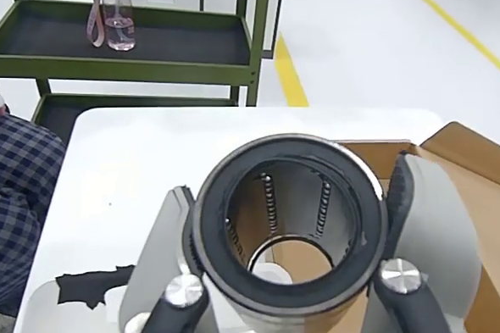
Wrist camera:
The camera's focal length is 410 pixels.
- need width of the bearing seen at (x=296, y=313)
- approximately 5.1 cm
